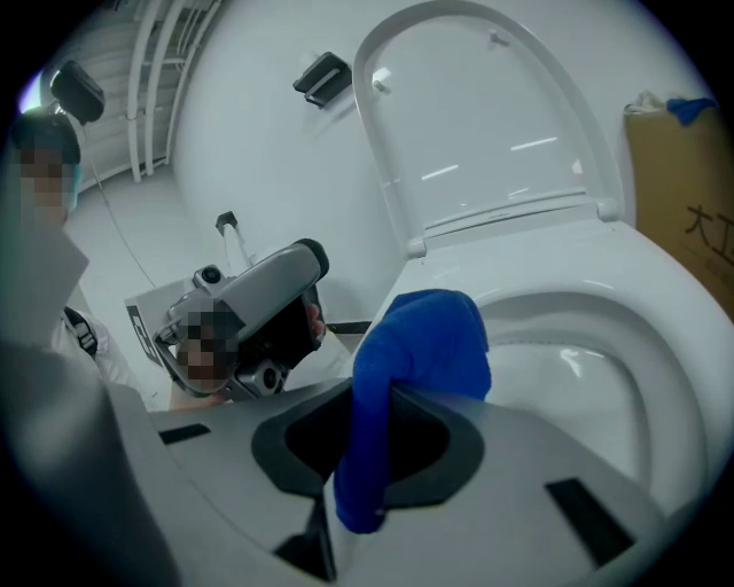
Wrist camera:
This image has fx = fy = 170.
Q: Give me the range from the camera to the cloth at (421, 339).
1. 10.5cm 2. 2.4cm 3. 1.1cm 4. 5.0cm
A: 1. 10.5cm
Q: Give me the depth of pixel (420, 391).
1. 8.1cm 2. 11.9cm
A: 1. 8.1cm
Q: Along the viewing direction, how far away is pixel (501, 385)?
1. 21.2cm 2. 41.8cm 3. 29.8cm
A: 1. 21.2cm
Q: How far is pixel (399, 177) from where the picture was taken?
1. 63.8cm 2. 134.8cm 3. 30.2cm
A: 3. 30.2cm
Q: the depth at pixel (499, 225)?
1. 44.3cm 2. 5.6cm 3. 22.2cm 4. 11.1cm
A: 3. 22.2cm
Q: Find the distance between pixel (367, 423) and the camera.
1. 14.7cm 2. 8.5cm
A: 2. 8.5cm
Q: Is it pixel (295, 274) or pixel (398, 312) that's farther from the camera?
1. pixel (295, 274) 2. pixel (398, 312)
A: 2. pixel (398, 312)
